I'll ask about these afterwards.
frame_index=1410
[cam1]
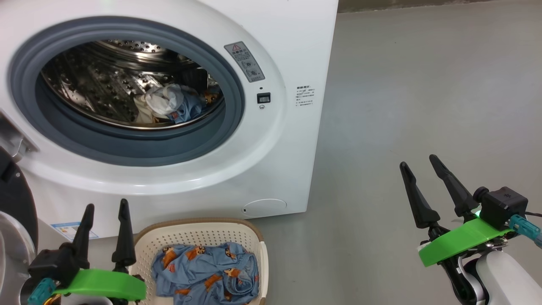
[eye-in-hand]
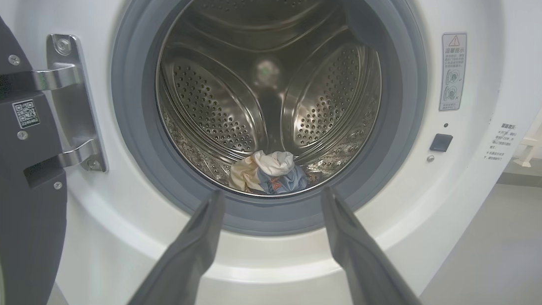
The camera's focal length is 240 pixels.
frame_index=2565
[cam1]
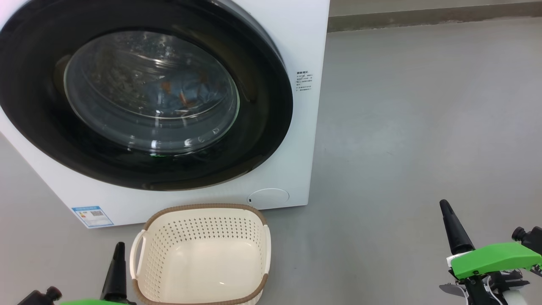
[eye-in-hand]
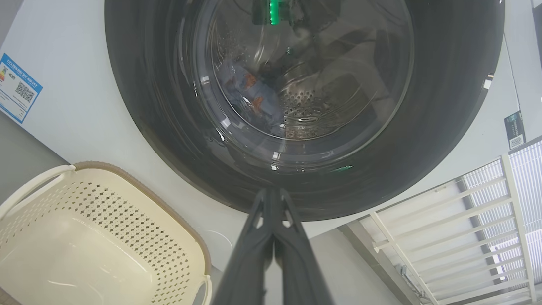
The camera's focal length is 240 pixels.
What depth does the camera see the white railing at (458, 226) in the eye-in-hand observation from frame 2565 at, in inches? About 63.5 inches
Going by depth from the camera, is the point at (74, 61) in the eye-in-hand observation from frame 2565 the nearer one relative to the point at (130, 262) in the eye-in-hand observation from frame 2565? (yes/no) Yes
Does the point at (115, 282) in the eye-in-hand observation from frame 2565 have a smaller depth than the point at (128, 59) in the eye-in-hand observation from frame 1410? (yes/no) No
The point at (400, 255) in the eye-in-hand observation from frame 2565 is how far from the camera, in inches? About 69.9 inches
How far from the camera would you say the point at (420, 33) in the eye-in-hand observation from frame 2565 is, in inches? About 11.3 inches
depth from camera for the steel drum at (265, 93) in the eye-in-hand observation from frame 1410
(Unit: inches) About 23.4 inches
